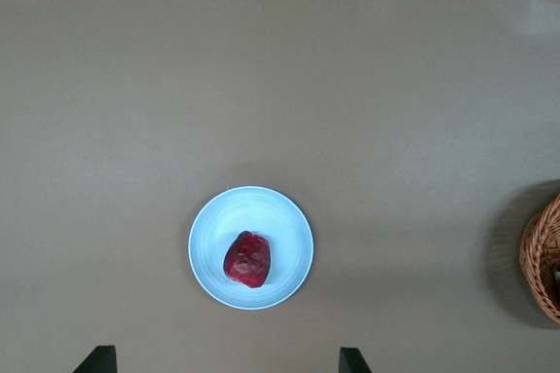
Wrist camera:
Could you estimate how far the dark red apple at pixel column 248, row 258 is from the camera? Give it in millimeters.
543
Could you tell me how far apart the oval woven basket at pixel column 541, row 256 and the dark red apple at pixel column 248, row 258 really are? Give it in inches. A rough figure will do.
18
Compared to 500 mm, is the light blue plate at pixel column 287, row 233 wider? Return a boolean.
False
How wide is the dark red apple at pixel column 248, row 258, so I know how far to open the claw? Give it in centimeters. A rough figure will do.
7
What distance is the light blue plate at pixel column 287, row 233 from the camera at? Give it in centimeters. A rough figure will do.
61
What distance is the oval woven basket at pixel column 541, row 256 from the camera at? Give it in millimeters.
587
